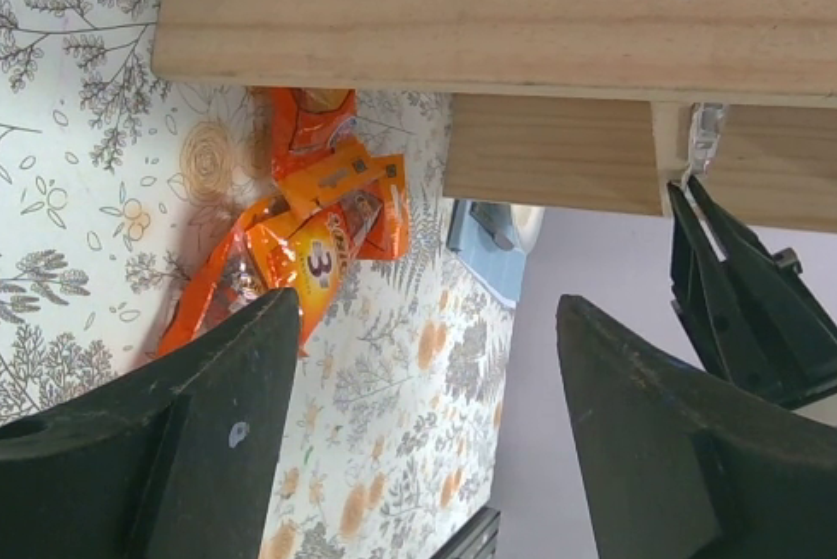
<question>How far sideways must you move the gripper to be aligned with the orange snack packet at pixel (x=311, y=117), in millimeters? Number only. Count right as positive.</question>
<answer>-64</answer>
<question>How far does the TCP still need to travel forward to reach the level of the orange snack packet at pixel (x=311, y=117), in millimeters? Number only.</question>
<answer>191</answer>
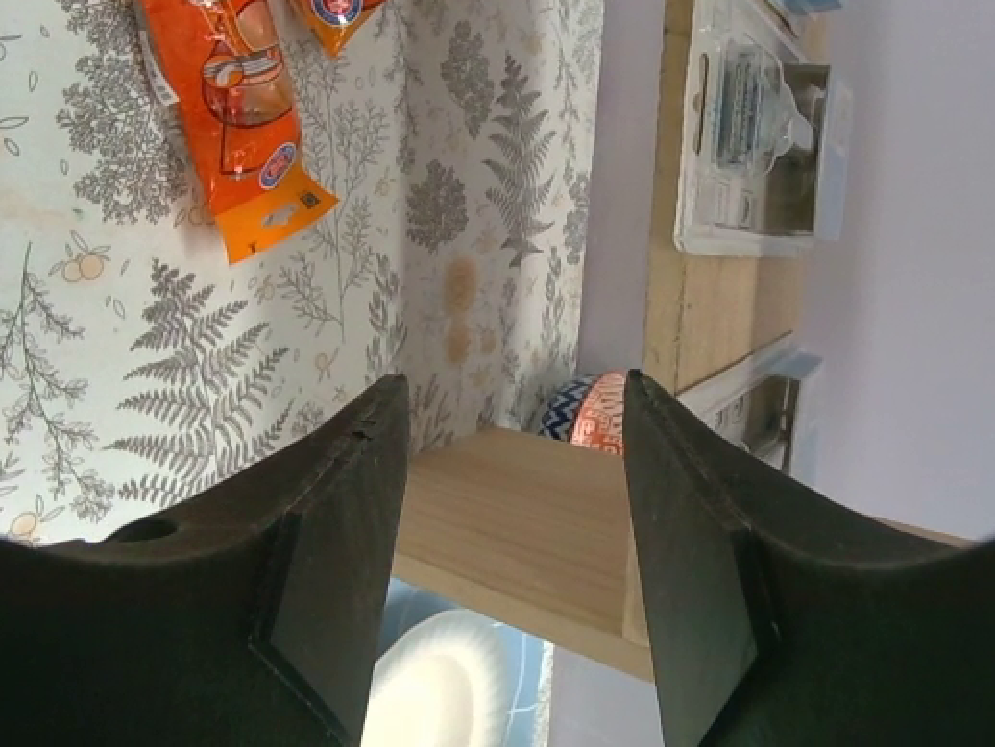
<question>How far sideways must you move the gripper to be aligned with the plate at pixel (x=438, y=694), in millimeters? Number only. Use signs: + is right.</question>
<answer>-57</answer>
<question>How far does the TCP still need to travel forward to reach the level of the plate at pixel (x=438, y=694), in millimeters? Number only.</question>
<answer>39</answer>
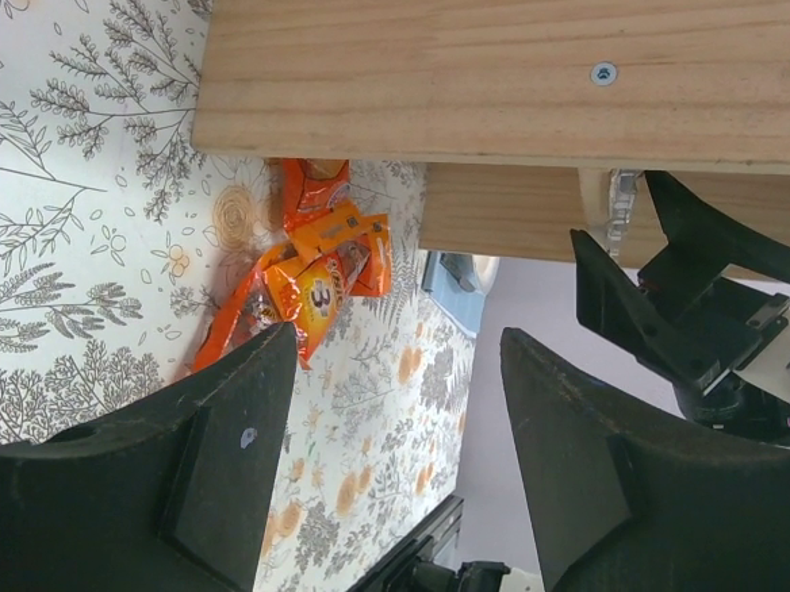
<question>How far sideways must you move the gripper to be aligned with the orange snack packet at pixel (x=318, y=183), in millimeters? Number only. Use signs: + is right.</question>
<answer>-57</answer>
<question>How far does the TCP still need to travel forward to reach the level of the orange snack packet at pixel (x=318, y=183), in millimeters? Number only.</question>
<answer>199</answer>
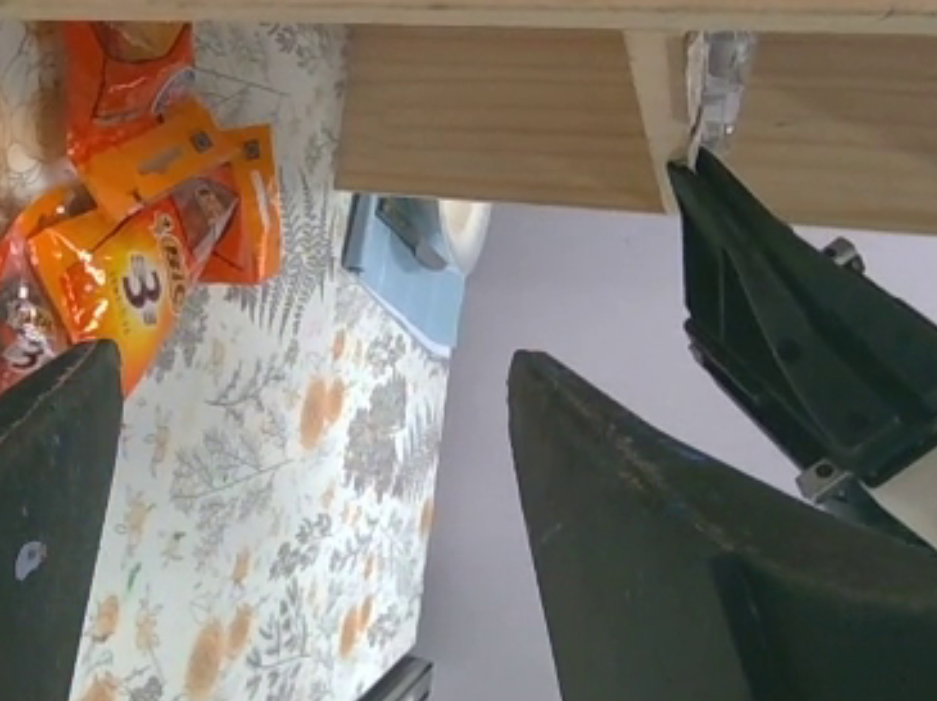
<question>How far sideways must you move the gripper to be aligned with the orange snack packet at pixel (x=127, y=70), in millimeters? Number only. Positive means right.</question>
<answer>-69</answer>
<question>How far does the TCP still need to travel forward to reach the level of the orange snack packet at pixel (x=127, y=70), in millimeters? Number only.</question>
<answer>195</answer>
